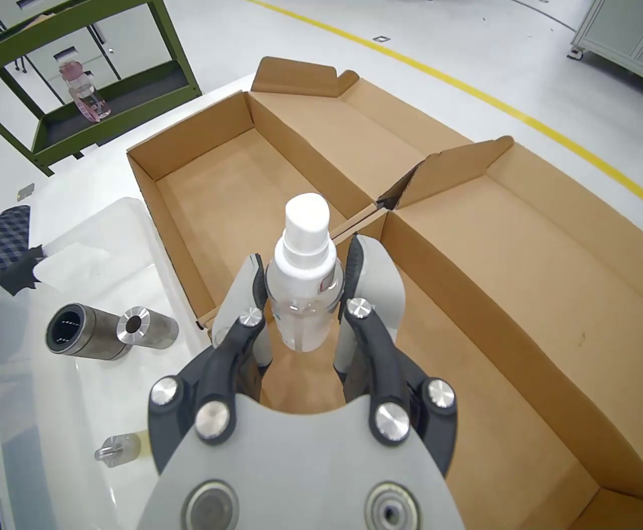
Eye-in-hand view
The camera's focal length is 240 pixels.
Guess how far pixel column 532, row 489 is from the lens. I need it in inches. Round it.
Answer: I'd say 7 in.
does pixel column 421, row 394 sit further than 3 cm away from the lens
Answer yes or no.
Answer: yes
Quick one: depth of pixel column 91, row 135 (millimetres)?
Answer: Its depth is about 810 mm.
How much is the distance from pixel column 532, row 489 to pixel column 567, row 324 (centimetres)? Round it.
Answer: I'd say 14 cm.
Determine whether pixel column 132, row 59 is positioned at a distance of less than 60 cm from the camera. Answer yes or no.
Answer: no
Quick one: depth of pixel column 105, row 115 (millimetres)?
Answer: 909 mm.
